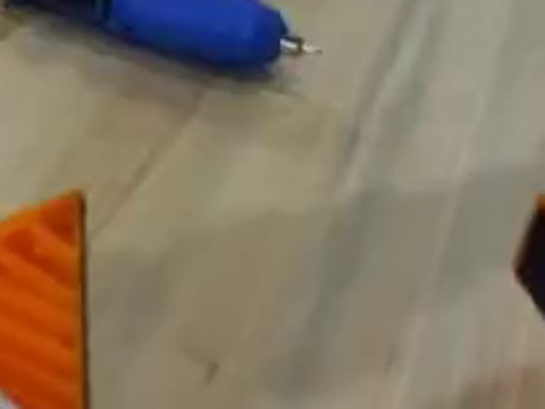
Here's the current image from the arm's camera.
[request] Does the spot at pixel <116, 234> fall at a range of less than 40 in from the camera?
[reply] Yes
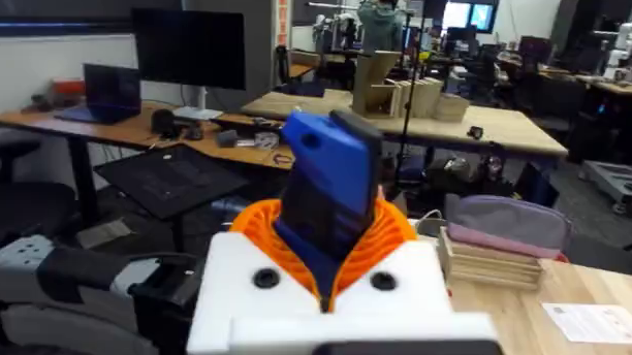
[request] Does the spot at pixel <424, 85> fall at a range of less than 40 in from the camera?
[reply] No
